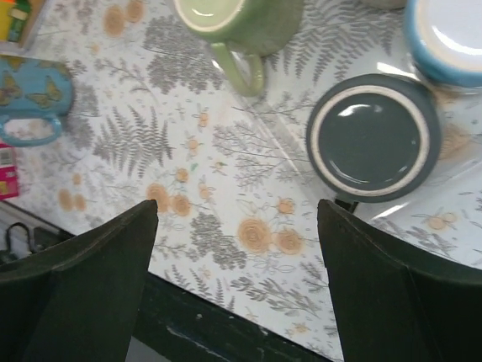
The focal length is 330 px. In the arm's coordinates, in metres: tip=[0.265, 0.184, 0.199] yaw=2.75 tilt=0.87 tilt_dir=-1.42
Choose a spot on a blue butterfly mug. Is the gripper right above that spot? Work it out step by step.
Blue butterfly mug: at (12, 87)
Going straight down, the gripper lands at: (311, 172)
Offset right in the picture ~ -0.393 m
Offset up in the picture ~ 0.074 m
Picture right, in the arm's axes = (cos(yaw), sin(yaw)) = (cos(2.75), sin(2.75)) = (-0.924, 0.382)
Picture up, in the arm's axes = (-sin(yaw), cos(yaw)) = (-0.382, -0.924)
Move = offset right * picture right + offset up * picture up = -0.393 * (-0.924, 0.382) + 0.074 * (-0.382, -0.924) = (0.335, -0.219) m
Goal = tip + move = (0.265, 0.184) + (0.335, -0.219) = (0.600, -0.035) m
Distance to move = sqrt(0.335**2 + (-0.219)**2) = 0.400 m
Lined up (within 0.02 m)? 0.400 >= 0.02, so no
